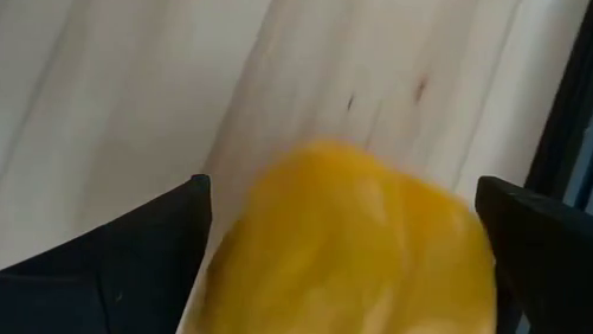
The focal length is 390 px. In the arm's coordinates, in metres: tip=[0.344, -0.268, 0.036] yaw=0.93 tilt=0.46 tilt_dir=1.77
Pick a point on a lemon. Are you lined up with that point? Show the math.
Lemon: at (346, 241)
Spot straight below the gripper: (351, 188)
Error right in the image ≈ -0.005 m
Error up in the image ≈ -0.011 m
Image right, in the arm's axes = (cos(yaw), sin(yaw)) = (cos(0.93), sin(0.93)) = (0.598, 0.802)
Image up, in the arm's axes = (-sin(yaw), cos(yaw)) = (-0.802, 0.598)
Move = error right × image right + error up × image up = -0.005 × (0.598, 0.802) + (-0.011) × (-0.802, 0.598) = (0.006, -0.011) m
Target = tip + move = (0.344, -0.268) + (0.006, -0.011) = (0.350, -0.279) m
Distance to move = √(0.006² + (-0.011)²) = 0.013 m
Lined up (within 0.02 m)? 0.013 < 0.02, so yes
